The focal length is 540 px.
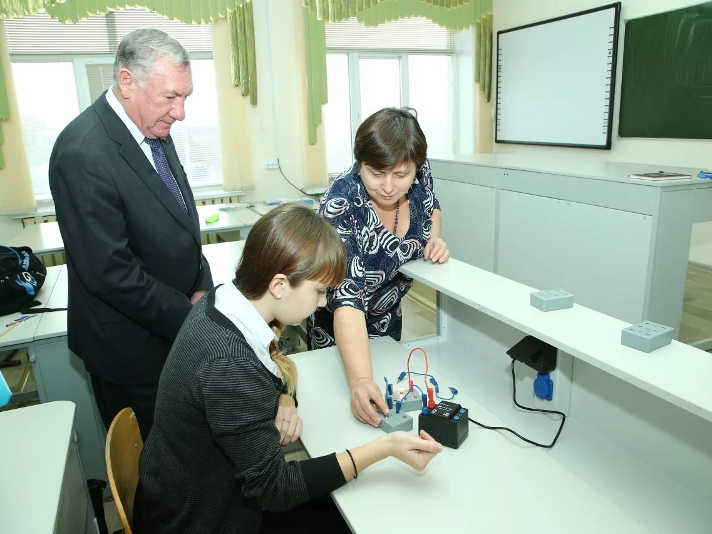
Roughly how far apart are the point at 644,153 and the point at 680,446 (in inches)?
168

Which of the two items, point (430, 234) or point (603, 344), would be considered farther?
point (430, 234)

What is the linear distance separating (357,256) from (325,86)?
4.23m

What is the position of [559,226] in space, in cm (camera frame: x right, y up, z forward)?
(120, 24, 317)

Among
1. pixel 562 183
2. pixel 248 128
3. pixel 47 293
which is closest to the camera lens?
pixel 47 293

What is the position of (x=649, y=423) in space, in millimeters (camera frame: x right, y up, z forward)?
(653, -349, 1198)

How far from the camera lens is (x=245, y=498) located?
3.50 feet

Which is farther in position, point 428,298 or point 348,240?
point 428,298

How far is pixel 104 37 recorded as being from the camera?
468cm

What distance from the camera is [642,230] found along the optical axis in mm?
2631

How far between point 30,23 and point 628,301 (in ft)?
16.2

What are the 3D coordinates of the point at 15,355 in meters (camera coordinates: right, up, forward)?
(-2.16, -0.57, 3.45)

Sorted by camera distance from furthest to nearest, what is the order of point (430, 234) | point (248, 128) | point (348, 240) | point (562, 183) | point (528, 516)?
point (248, 128) → point (562, 183) → point (430, 234) → point (348, 240) → point (528, 516)

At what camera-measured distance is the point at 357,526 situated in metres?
0.93

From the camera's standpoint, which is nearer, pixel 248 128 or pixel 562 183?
pixel 562 183

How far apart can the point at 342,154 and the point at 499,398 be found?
15.5ft

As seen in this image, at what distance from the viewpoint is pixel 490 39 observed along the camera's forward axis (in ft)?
19.9

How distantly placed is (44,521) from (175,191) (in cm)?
95

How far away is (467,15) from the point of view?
232 inches

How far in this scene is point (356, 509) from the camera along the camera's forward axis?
972mm

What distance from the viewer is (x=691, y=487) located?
3.67 ft

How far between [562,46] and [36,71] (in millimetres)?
4807

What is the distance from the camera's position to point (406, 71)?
19.7 feet
